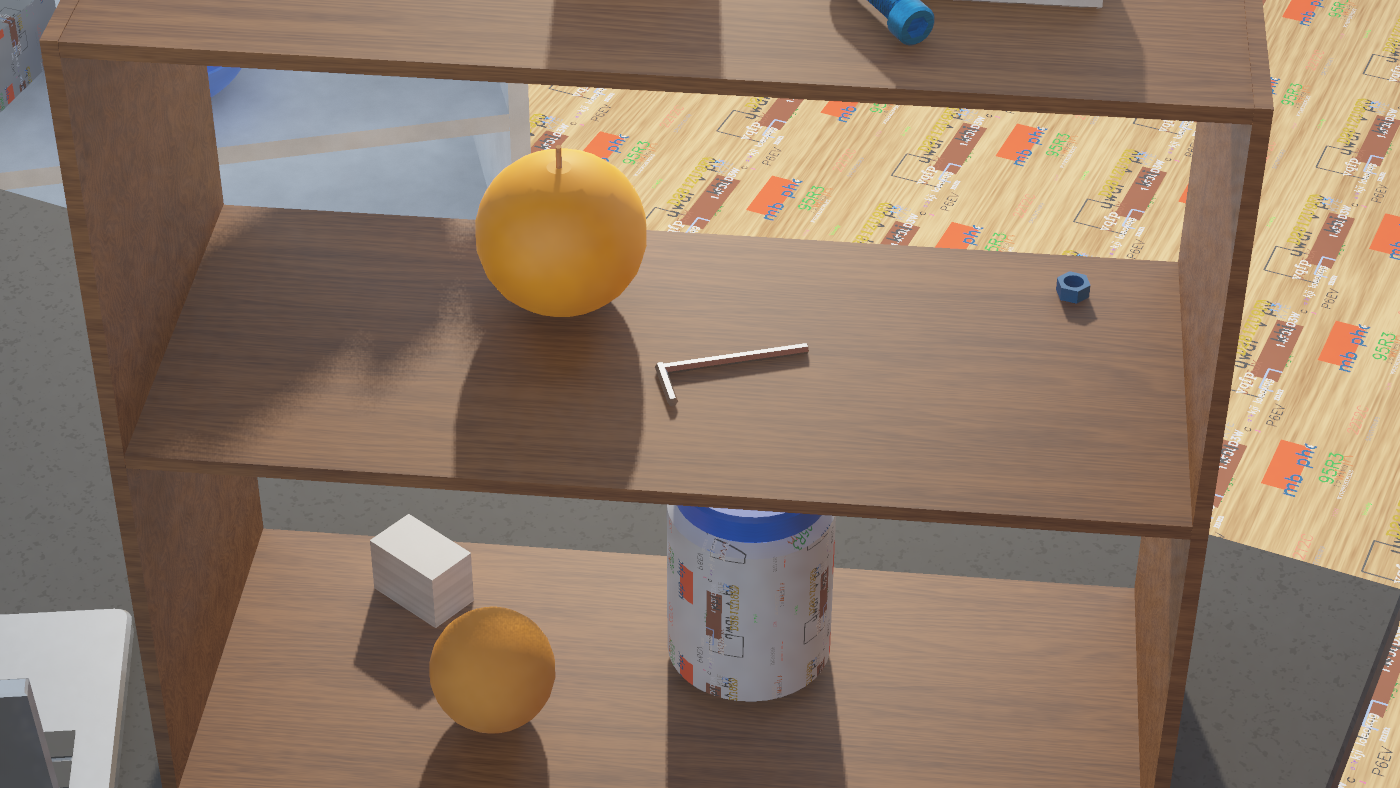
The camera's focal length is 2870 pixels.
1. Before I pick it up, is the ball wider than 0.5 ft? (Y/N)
N.
